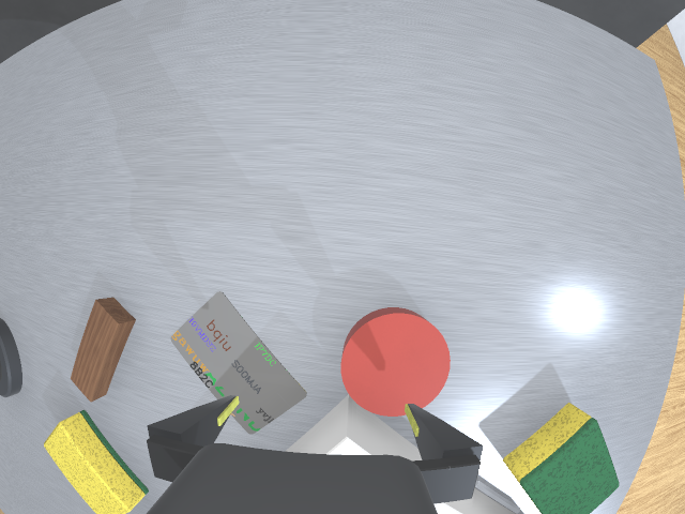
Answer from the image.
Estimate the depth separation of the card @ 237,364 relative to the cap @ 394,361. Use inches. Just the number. 1.0
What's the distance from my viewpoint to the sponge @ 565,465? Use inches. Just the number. 5.5
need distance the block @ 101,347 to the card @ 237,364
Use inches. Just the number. 4.1
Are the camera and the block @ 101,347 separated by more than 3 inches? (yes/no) yes
